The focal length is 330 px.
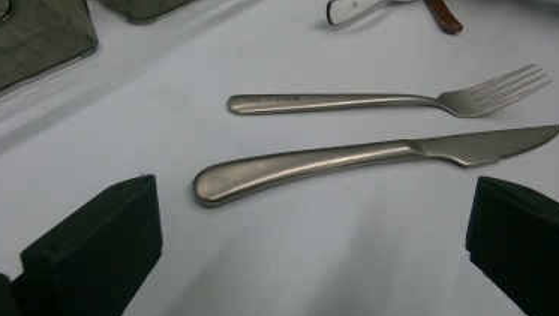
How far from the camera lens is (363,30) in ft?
0.813

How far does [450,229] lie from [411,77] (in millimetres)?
114

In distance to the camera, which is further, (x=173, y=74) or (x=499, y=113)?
(x=499, y=113)

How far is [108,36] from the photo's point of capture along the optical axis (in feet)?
0.640

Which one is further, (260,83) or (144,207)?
(260,83)

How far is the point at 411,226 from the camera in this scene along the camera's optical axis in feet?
0.476

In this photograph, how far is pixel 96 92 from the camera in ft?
0.546

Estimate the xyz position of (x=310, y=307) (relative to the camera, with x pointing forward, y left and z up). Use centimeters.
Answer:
(11.7, -1.1, -5.5)

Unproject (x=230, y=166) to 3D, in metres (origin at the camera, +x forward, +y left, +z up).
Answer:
(0.146, 0.022, -0.004)

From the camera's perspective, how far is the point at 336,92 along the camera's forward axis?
197 mm

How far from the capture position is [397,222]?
5.72 inches

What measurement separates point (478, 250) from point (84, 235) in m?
0.088

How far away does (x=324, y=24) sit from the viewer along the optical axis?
0.243 m

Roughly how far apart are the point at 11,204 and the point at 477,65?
0.292m

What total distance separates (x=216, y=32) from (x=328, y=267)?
16.5 centimetres

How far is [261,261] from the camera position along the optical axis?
125 millimetres

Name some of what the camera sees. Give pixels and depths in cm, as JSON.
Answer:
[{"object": "fork", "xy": [385, 101], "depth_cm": 19.3}, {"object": "steel knife", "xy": [357, 160], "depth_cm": 16.0}]

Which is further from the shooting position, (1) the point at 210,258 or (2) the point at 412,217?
(2) the point at 412,217
